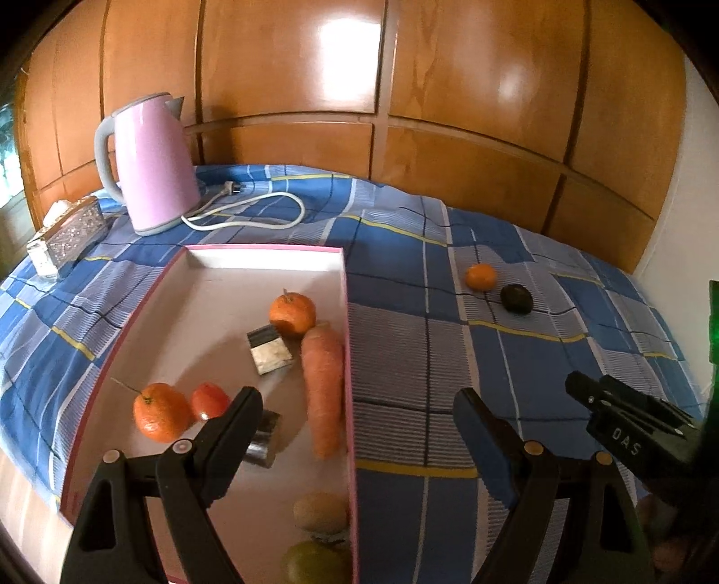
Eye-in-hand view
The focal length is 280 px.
The carrot at (323,382) or the pink kettle at (150,164): which one is farther away from the camera?
The pink kettle.

Can you estimate how far the carrot at (323,382) is from the brownish fruit at (320,512)?
3.2 in.

Tell me how far into the scene the brownish fruit at (320,512) sits, measured from the camera.
4.3 in.

Give an estimate of the distance between the red tomato at (209,400) and the spot at pixel (339,118).
19.2 in.

The pink kettle at (150,164) and the pink-rimmed tray at (251,251): distance?
10.5 in.

how far the spot at pixel (497,519) from the spot at pixel (176,178)
22.2 in.

Could you figure out which of the spot at pixel (295,466) and the pink-rimmed tray at (251,251) is farther away?
The pink-rimmed tray at (251,251).

